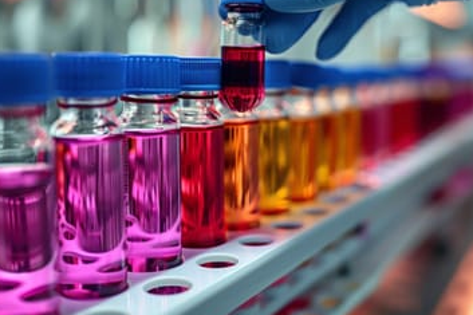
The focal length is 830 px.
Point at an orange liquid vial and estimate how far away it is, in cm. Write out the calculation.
Pixel: (241, 172)
Endpoints: (241, 114), (241, 229)
Size in the image = 229 − 114 = 115 px
Actual size ≈ 3.6 cm
Distance = focal length × actual size / size in the image = 830 × 3.6 / 115 = 26.0 cm
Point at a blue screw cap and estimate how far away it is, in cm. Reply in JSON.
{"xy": [7, 79], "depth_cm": 18.0}
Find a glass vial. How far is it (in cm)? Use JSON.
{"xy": [11, 193], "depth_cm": 18.9}
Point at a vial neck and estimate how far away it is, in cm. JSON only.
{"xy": [10, 115], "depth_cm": 18.8}
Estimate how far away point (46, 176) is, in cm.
19.6
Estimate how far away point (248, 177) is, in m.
0.262
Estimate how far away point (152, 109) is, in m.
0.231
